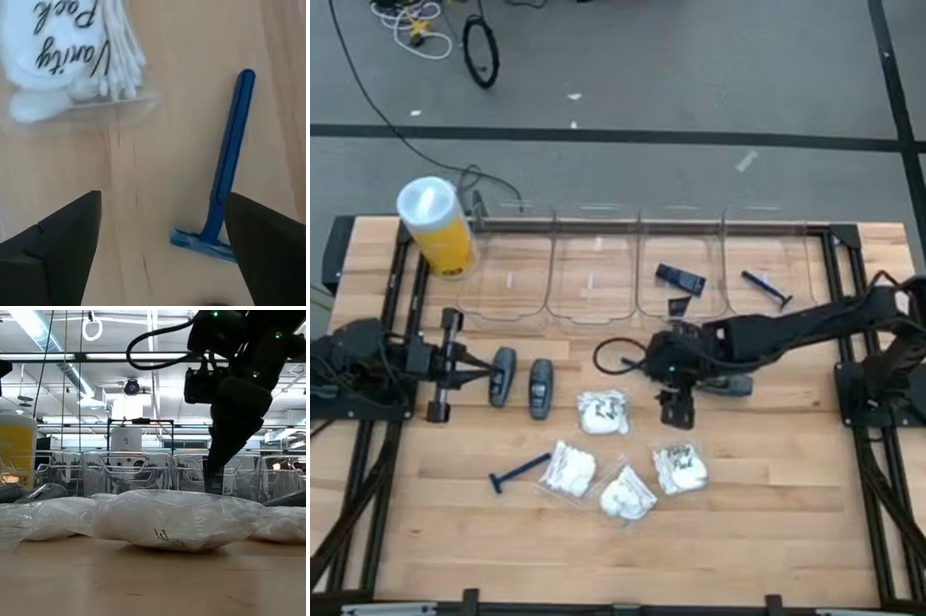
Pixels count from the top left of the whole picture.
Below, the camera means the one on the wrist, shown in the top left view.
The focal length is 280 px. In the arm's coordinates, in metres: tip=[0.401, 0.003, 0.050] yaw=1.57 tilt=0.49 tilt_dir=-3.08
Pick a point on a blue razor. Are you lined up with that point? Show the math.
Blue razor: pixel (222, 174)
Going straight down, the gripper lands at: (162, 197)
Error right in the picture ≈ 0.035 m
Error up in the picture ≈ 0.013 m
Picture right, in the arm's axes = (cos(yaw), sin(yaw)) = (cos(1.57), sin(1.57)) = (0.001, 1.000)
Picture up, in the arm's axes = (-sin(yaw), cos(yaw)) = (-1.000, 0.001)
Move = error right × picture right + error up × picture up = 0.035 × (0.001, 1.000) + 0.013 × (-1.000, 0.001) = (-0.013, 0.035) m
Goal = tip + move = (0.401, 0.003) + (-0.013, 0.035) = (0.388, 0.038) m
Length of the move = √((-0.013)² + 0.035²) = 0.037 m
Lined up (within 0.02 m)? 0.037 ≥ 0.02, so no
